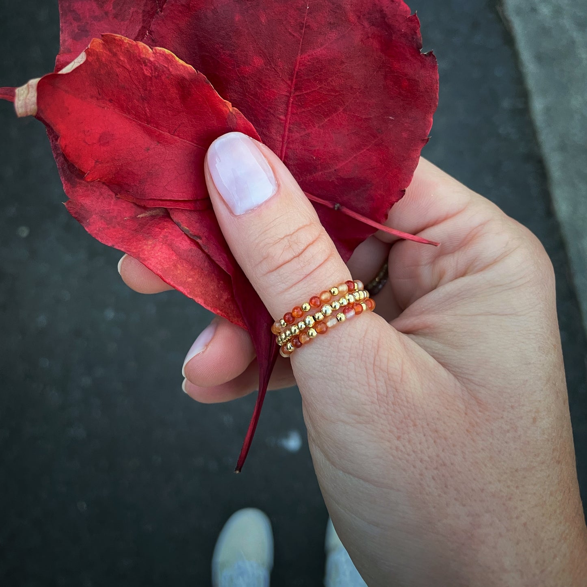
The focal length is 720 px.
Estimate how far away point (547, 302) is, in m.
0.19
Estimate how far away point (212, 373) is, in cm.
20.1
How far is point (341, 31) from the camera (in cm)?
14.6
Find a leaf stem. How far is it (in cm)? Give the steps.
Position in the image: (370, 221)
Edges: (306, 194), (438, 246)
Span in pixels = sqrt((438 - 306)**2 + (246 - 194)**2) = 142 px
Real span ~ 3.2 cm
Distance from the camera = focal length * real span / span in pixels = 720 * 3.2 / 142 = 16.2 cm
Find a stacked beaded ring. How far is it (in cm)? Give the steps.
Position in the image: (321, 317)
Edges: (276, 341), (365, 290)
Span in pixels = sqrt((365 - 276)**2 + (341 - 290)**2) = 103 px
Real span ~ 2.3 cm
Distance from the camera = focal length * real span / span in pixels = 720 * 2.3 / 103 = 16.1 cm
